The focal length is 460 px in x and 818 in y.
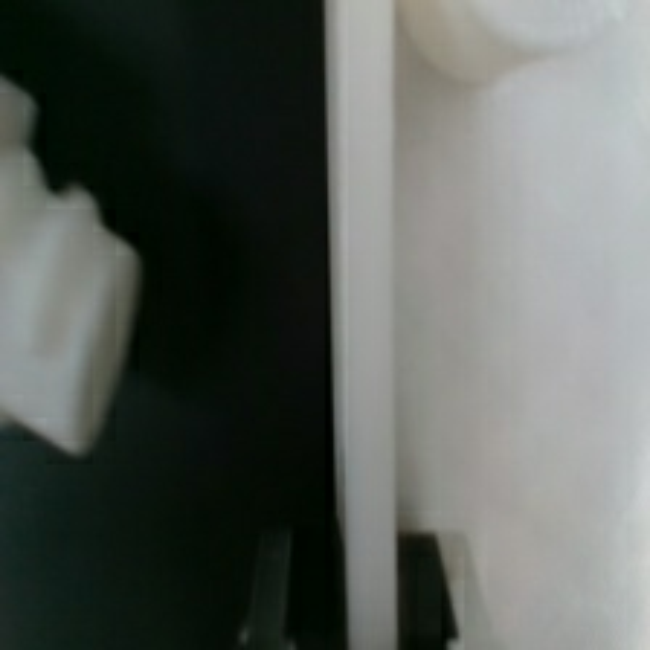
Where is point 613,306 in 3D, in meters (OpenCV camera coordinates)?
(0.049, -0.001, 0.080)

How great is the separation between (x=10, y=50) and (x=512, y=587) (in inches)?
4.09

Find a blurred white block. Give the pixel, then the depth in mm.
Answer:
(59,291), 63 mm

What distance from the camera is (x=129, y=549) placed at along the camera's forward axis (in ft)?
0.295

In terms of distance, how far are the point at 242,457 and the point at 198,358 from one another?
14 millimetres

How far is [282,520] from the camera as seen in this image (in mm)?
92

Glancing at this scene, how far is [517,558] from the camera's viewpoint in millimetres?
82

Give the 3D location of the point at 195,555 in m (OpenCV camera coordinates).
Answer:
(-0.027, 0.026, 0.091)

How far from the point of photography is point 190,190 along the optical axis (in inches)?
3.35

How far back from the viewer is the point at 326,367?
9.0 centimetres

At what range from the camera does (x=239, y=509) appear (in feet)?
0.298

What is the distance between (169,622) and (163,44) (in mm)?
62

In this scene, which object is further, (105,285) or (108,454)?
(108,454)

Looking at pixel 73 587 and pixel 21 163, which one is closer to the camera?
pixel 21 163

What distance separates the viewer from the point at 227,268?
8.7cm

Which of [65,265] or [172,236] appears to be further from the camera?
[172,236]

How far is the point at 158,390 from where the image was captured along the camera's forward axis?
3.46 inches

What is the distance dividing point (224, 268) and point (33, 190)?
0.031m
